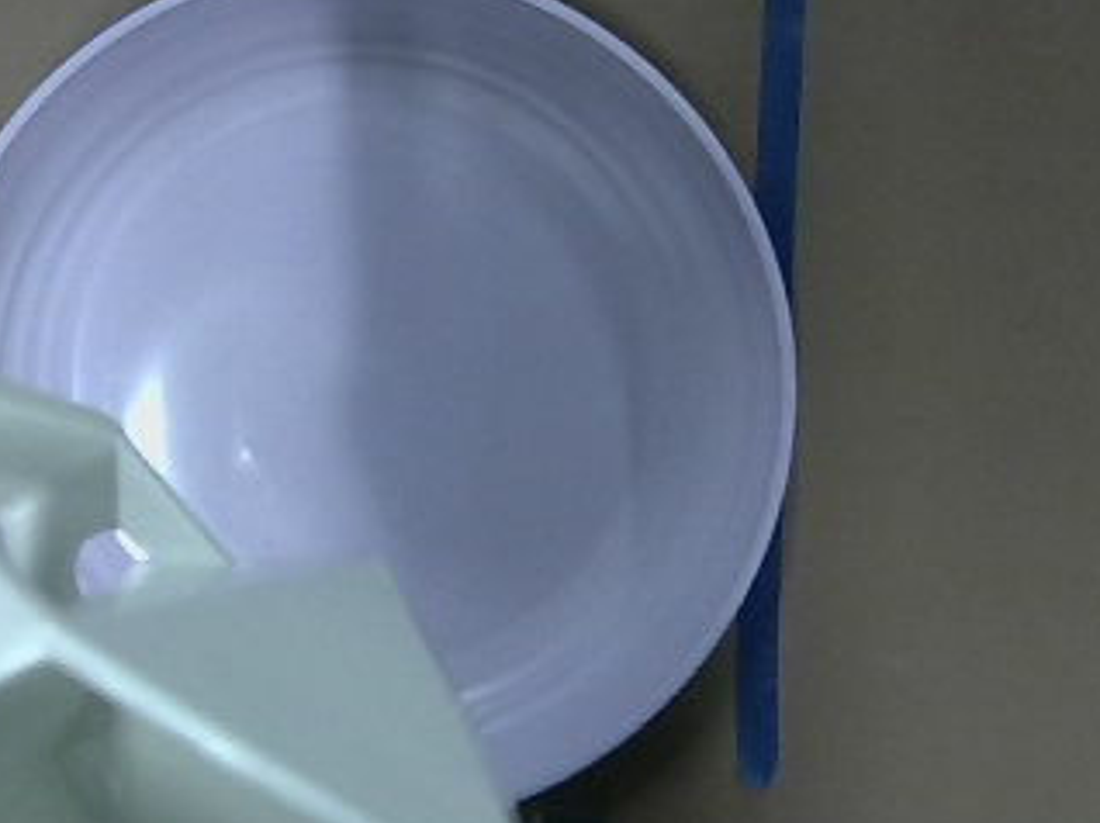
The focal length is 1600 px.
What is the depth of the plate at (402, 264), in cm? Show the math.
Physical size ~ 19.2 cm
Edge pixels: (87, 48), (756, 563)
Size in pixels = sqrt((756 - 87)**2 + (563 - 48)**2) = 844 px
Distance from the camera = focal length * physical size / size in pixels = 1600 * 19.2 / 844 = 36.4 cm
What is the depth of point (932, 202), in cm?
39.0
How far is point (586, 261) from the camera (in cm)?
38.4
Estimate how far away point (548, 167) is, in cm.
38.2
